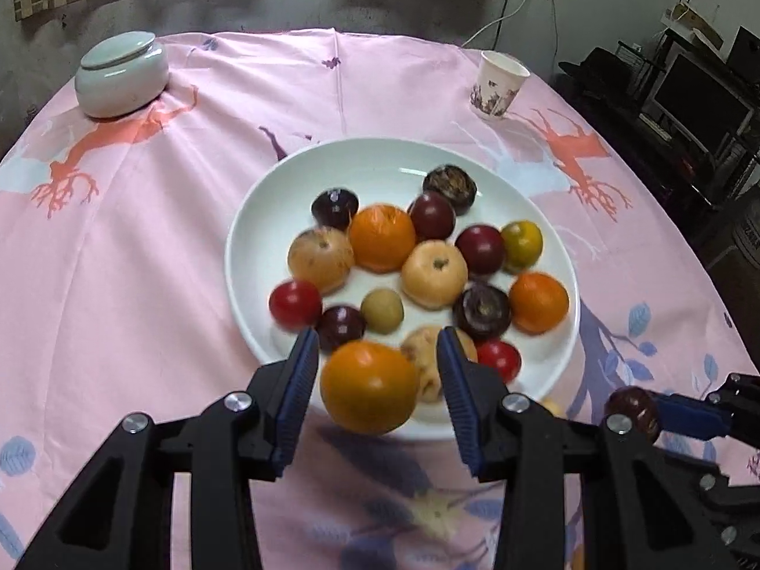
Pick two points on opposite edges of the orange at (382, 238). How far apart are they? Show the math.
Physical span ≈ 4.6 cm
Edge pixels: (374, 204), (391, 271)
Apparent span = √((391 − 374)² + (271 − 204)²) = 69 px
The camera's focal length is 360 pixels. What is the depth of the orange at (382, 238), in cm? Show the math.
Depth = focal length × physical span ÷ apparent span = 360 × 4.6 ÷ 69 = 24.0 cm
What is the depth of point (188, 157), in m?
0.300
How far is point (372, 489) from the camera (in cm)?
16.1
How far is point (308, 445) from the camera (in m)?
0.172
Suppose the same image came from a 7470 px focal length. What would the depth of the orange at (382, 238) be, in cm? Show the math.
Depth = focal length × physical span ÷ apparent span = 7470 × 4.6 ÷ 69 = 498.0 cm
